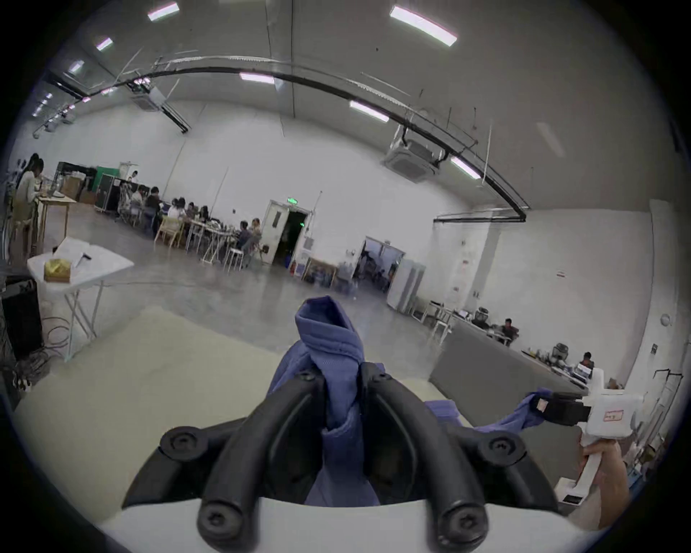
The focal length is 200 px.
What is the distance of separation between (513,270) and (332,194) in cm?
723.6

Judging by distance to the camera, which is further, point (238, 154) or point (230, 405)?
point (238, 154)

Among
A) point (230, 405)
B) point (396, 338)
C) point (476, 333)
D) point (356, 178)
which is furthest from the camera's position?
point (356, 178)

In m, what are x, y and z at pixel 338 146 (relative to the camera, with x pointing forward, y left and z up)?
(6.447, 0.256, 4.743)

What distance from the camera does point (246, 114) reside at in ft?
17.92

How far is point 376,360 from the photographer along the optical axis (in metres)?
2.63

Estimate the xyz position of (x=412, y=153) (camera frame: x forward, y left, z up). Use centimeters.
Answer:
(316.9, -122.5, 226.5)

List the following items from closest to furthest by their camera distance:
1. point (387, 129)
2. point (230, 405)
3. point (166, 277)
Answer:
point (230, 405) → point (166, 277) → point (387, 129)

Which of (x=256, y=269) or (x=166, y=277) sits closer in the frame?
(x=166, y=277)

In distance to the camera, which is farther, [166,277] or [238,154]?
[238,154]

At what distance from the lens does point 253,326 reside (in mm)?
2287

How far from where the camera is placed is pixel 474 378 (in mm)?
1000

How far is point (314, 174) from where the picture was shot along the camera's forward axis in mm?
6510

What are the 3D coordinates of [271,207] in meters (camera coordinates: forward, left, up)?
(6.457, 2.520, 2.381)

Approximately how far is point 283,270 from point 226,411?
6.53 m

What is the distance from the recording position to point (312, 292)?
5.36 meters

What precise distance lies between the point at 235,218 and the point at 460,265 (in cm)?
902.8

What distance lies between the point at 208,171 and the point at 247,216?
2.40 metres

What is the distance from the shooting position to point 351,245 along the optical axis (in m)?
7.24

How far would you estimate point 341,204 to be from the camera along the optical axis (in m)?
6.91

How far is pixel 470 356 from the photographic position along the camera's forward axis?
1095mm

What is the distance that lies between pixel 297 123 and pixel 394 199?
15.277 feet

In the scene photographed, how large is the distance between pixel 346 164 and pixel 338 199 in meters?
1.37
